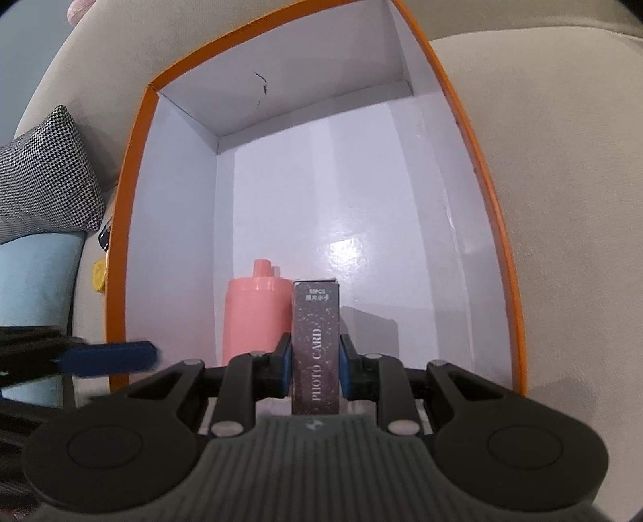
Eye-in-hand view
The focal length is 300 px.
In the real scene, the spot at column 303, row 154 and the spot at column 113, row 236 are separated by 6.2 inches, point to point.
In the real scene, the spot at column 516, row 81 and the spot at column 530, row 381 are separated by 9.2 inches, point to point.
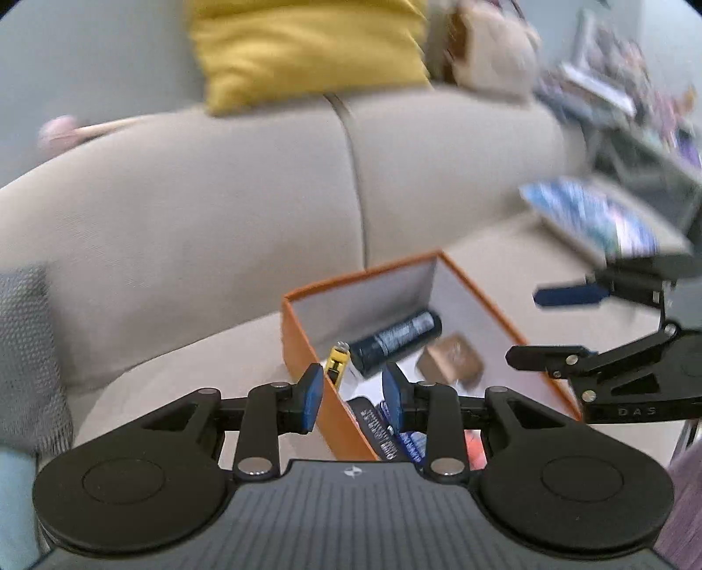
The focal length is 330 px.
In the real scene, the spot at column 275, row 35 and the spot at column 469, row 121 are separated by 15.3 inches, point to point.
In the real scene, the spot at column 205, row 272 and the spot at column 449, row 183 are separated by 17.3 inches, point to point.
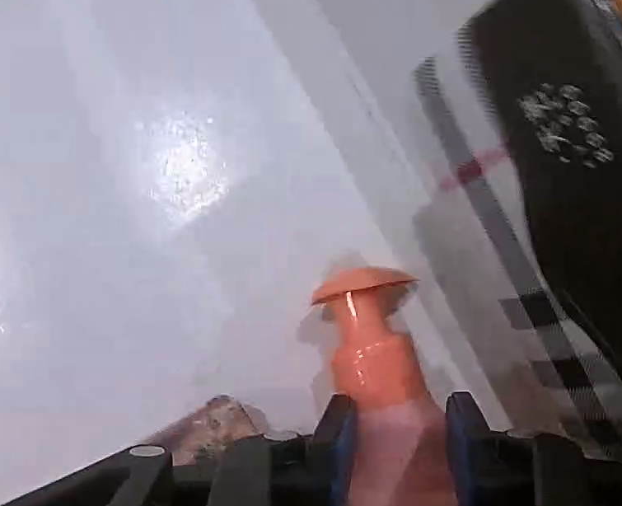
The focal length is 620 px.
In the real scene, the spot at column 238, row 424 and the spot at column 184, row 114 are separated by 3.6 inches, point to point.
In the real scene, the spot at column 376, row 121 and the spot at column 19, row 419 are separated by 5.5 inches, point to point.
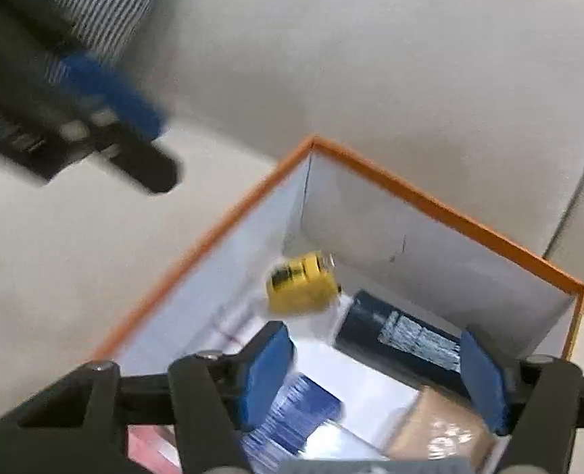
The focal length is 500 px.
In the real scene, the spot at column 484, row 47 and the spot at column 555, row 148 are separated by 4.4 inches, point to point.
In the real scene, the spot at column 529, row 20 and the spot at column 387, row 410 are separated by 13.8 inches, point to point.
